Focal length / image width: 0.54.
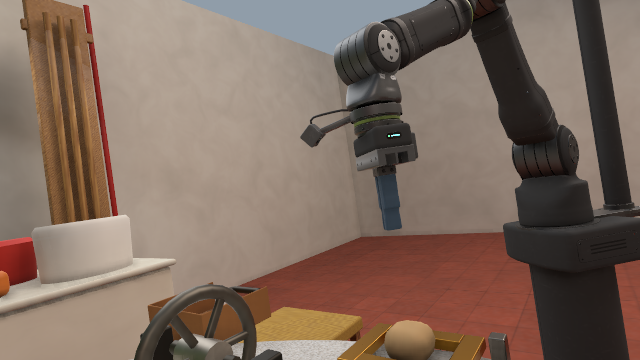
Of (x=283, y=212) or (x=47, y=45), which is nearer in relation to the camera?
(x=47, y=45)

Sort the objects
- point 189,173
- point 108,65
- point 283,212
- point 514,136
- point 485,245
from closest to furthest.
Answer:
point 514,136 < point 108,65 < point 189,173 < point 485,245 < point 283,212

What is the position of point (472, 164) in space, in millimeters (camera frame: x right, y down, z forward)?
(2241, -228, 5170)

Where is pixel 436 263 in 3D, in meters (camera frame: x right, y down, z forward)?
(1.274, 0.913, 3.847)

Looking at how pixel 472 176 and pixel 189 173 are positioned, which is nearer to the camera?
pixel 189 173

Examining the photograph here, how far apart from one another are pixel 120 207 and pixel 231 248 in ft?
4.343

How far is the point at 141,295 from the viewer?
1.546m

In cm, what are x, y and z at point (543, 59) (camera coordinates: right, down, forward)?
(289.4, -156.0, 455.4)

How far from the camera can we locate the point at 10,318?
1.201 m

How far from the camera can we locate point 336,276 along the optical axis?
12.843 feet

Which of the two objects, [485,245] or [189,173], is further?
[485,245]

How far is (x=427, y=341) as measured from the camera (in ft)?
1.459

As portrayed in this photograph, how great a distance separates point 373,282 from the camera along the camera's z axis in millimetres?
3485

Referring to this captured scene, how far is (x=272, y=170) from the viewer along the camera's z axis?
15.841ft

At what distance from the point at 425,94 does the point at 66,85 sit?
15.229 feet

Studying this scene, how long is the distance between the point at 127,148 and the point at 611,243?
3588 millimetres

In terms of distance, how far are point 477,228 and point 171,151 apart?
4.285 metres

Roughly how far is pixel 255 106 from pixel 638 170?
15.391 feet

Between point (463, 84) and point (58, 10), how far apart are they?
15.683ft

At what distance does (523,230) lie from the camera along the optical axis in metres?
0.842

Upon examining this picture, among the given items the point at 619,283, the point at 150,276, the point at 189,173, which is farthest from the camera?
the point at 189,173

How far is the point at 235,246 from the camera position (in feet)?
13.711

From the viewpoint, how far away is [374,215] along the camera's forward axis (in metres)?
6.213
